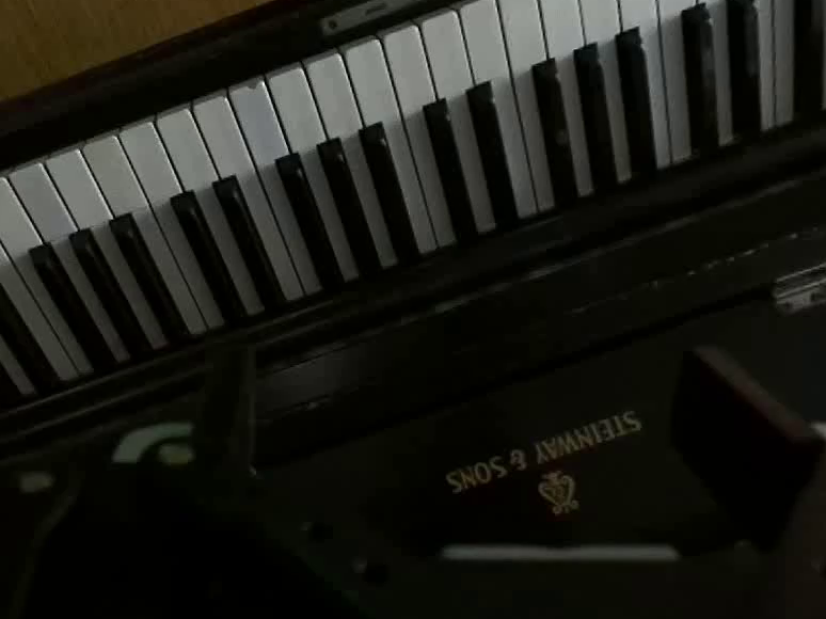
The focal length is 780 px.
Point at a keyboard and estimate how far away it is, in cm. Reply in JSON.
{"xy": [423, 108], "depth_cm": 47.9}
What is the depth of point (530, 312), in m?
0.503
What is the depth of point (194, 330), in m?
0.534
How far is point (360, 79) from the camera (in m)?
0.467
